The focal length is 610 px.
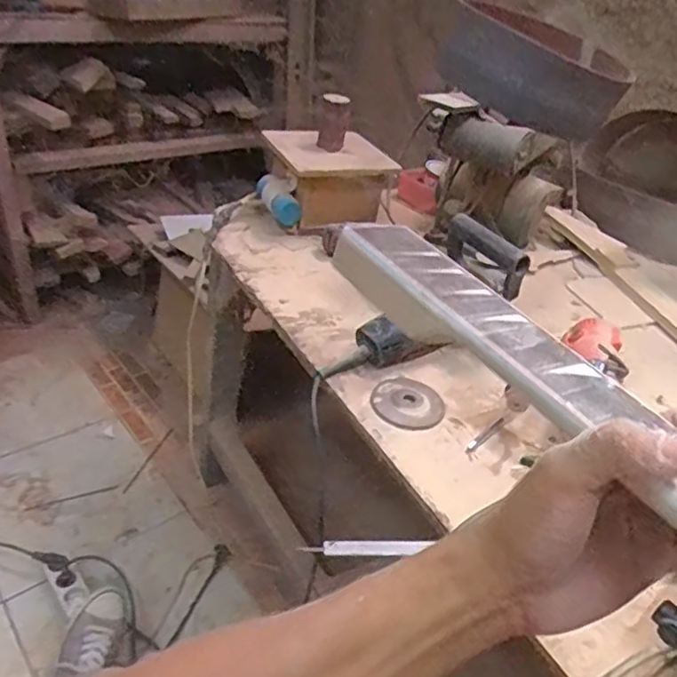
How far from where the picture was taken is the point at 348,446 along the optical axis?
143.8 centimetres

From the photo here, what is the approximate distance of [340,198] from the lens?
1059 millimetres

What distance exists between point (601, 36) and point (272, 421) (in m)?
1.145

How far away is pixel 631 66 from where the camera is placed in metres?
1.278

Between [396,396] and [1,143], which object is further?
[1,143]

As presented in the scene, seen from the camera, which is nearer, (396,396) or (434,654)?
(434,654)

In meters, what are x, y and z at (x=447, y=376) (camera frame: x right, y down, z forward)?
(0.141, 0.049, 0.786)

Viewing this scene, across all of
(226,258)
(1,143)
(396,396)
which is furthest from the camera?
(1,143)

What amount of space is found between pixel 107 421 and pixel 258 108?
1128mm

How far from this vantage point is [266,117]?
2.073 metres

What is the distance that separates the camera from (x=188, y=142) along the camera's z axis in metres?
1.986

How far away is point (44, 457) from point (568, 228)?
130.0cm

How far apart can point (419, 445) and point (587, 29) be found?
1124mm

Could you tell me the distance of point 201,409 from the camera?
1355 millimetres

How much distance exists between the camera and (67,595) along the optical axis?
1.172m

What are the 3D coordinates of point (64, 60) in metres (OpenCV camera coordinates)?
(-0.694, -0.703, 1.535)

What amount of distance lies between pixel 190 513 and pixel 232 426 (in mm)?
227

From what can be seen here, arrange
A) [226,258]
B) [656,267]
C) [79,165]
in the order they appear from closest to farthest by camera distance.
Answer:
1. [226,258]
2. [656,267]
3. [79,165]

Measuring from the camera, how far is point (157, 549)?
1.311 meters

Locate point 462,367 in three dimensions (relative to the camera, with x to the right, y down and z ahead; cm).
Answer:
(16.5, 3.9, 80.9)

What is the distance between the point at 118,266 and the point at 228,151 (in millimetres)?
550

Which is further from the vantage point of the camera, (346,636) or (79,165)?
(79,165)

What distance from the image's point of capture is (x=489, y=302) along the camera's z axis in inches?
14.37
